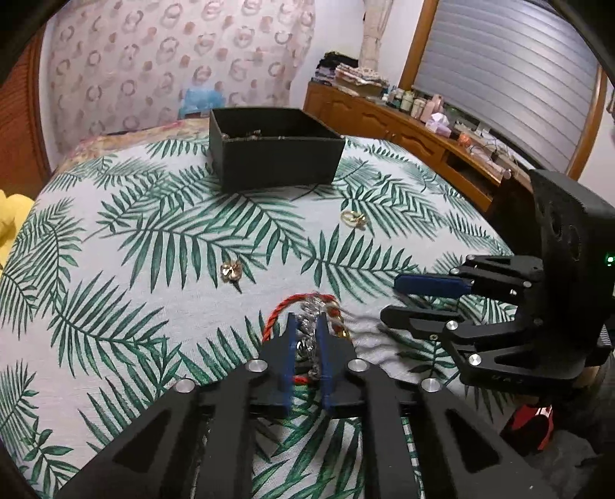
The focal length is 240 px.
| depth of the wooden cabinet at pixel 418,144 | 1.14 m |
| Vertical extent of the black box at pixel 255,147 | 0.06 m |
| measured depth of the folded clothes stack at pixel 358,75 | 1.32 m |
